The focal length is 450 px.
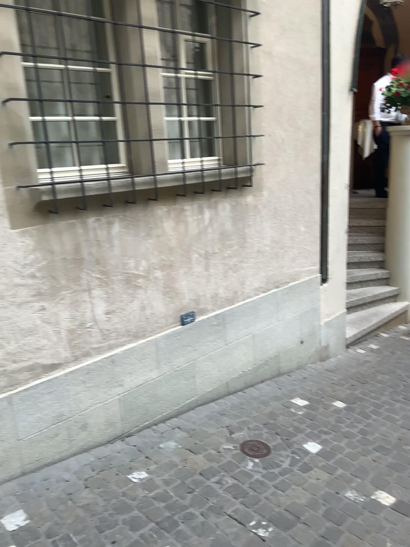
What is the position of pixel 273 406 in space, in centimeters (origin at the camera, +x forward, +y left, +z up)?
(326, -50, -99)

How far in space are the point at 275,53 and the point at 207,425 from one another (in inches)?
102

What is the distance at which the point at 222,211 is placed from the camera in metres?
3.13

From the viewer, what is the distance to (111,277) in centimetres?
259

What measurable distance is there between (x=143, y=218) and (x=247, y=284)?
1.10m

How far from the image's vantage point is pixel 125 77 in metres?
2.57

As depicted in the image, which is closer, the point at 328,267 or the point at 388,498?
the point at 388,498

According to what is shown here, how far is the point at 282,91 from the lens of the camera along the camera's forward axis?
11.0 ft

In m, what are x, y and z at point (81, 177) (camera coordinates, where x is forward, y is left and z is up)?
(2.39, 0.65, 0.48)

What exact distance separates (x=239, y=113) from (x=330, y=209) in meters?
1.34

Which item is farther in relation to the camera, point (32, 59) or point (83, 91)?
point (83, 91)

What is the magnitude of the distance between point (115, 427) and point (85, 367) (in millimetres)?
479

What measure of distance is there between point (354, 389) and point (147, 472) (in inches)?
76.1

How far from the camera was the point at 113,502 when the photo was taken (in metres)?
2.21

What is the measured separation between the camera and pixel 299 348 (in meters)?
3.99

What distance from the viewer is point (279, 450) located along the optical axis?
2721 millimetres

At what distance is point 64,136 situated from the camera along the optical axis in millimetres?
2385

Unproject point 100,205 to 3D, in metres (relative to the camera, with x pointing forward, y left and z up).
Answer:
(2.48, 0.57, 0.34)

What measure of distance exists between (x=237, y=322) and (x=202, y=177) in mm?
1099

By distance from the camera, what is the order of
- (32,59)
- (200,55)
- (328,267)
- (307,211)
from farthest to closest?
(328,267), (307,211), (200,55), (32,59)

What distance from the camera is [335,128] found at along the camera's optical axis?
12.7ft

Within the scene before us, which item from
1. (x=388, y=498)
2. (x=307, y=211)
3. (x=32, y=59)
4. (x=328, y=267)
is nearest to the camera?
(x=32, y=59)

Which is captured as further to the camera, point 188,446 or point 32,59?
point 188,446
